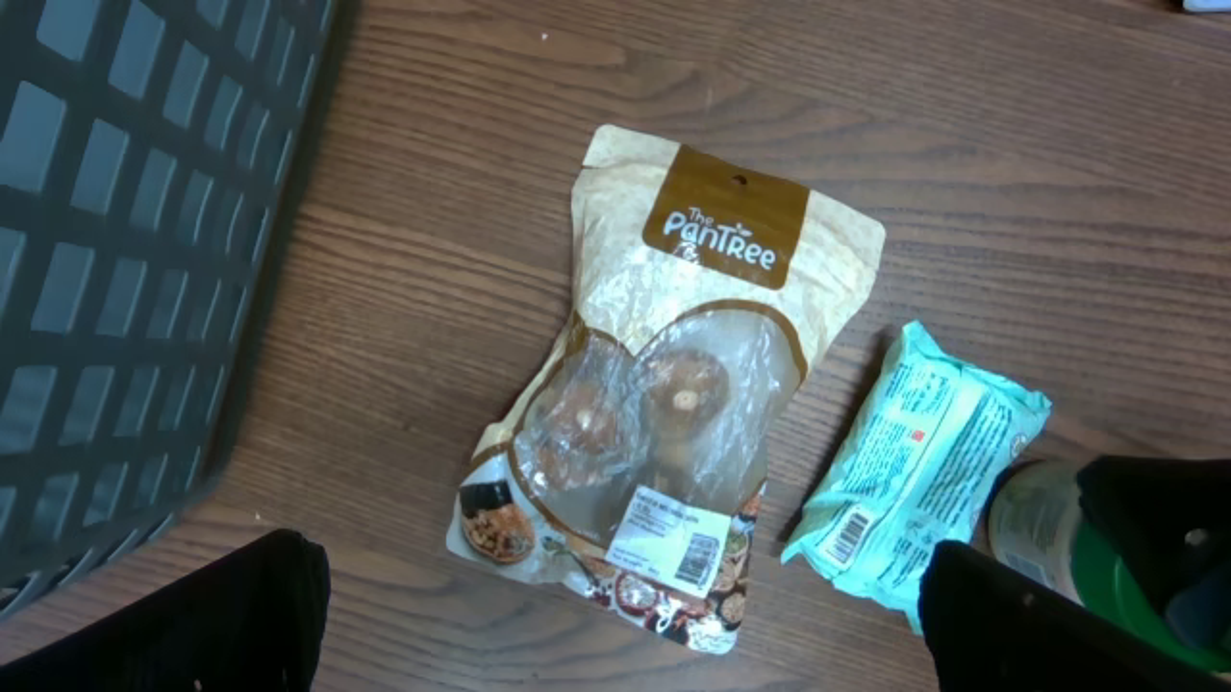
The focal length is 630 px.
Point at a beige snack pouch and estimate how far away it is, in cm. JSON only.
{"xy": [724, 262], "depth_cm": 28.4}
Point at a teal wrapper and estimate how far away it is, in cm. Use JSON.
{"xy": [951, 420], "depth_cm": 28.3}
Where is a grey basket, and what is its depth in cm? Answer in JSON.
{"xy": [160, 106], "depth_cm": 19.2}
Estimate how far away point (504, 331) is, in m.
0.317
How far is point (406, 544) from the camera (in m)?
0.313
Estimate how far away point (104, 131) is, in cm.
17.4
